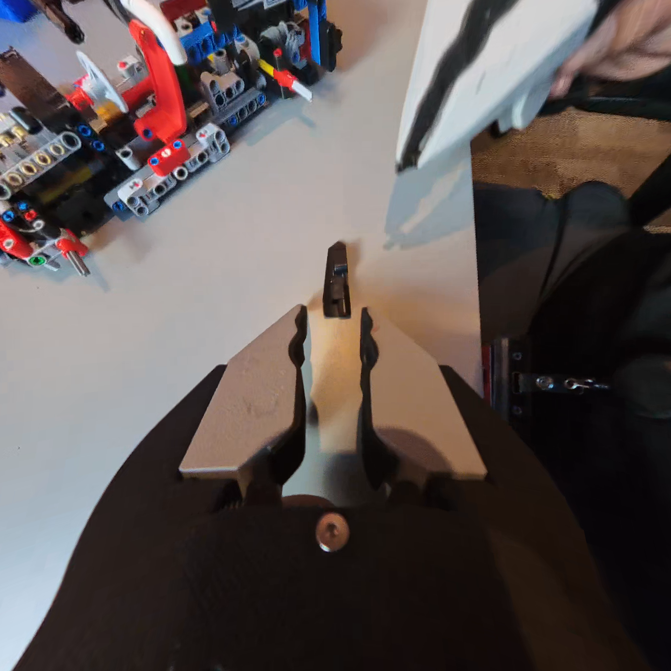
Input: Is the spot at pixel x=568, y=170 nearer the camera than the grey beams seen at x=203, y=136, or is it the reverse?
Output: the grey beams seen at x=203, y=136
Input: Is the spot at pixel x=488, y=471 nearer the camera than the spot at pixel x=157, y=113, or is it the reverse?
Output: the spot at pixel x=488, y=471
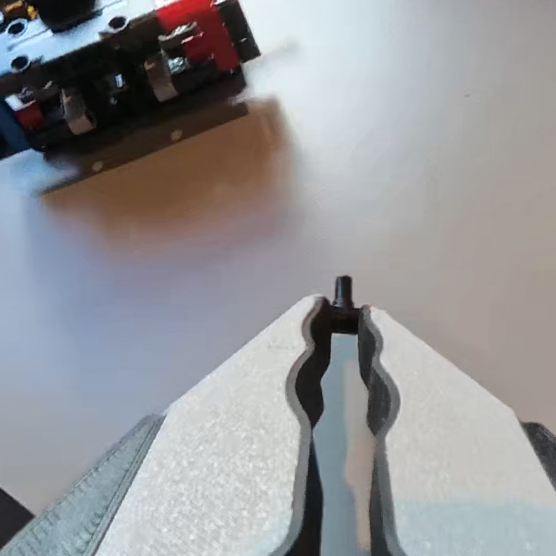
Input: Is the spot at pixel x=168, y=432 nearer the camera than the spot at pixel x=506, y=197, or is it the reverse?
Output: the spot at pixel x=168, y=432
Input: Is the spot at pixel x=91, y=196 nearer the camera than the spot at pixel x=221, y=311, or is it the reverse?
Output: the spot at pixel x=221, y=311
